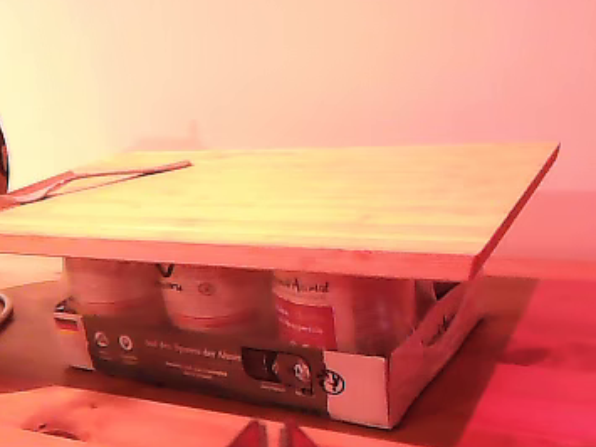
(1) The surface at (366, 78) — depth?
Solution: Close to 860 millimetres.
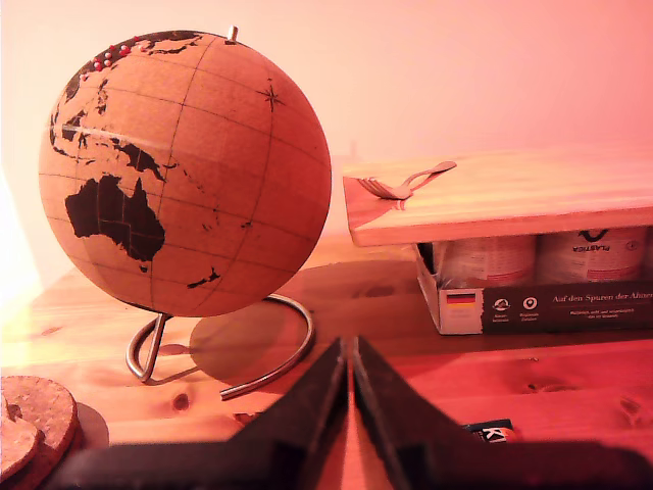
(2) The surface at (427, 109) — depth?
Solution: Close to 748 millimetres.
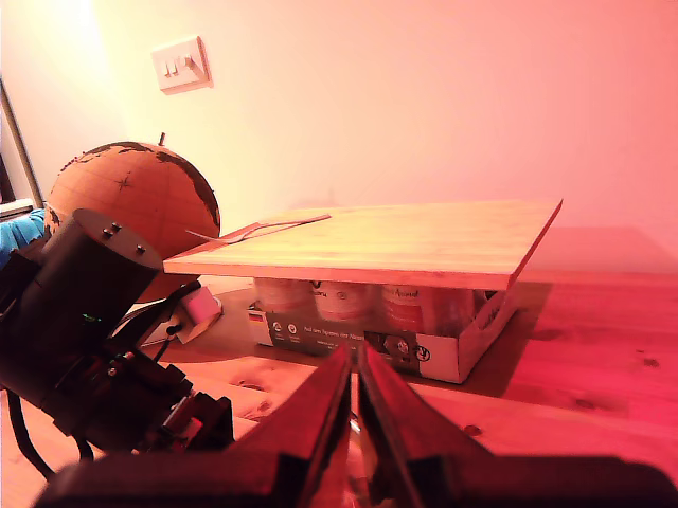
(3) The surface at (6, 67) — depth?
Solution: Close to 1492 millimetres.
